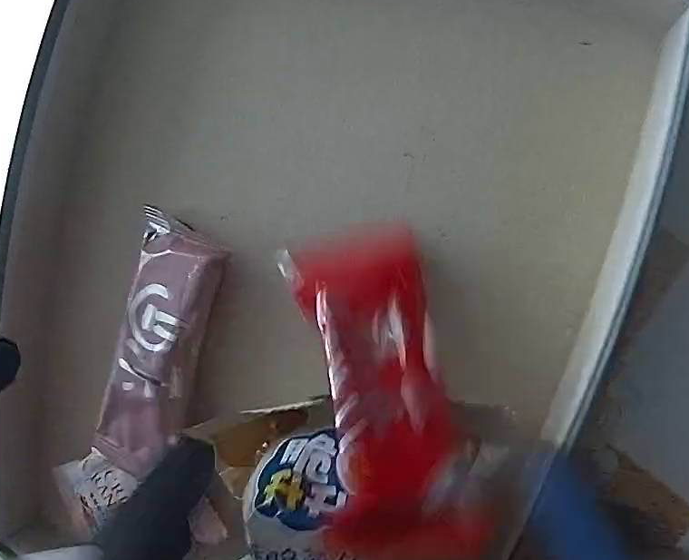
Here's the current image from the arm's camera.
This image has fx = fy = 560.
Camera-to-pixel <498, 378> range in millimetres? Number only.

165

If I'm looking through this camera, how far away is pixel <561, 215> in millimetres? Number only.

156

How far away from the viewer does pixel <301, 368> sit in millimetres? Number only.

185

Of the two, pixel <185, 388> and pixel <484, 319>, which one is farther back?

pixel <185, 388>

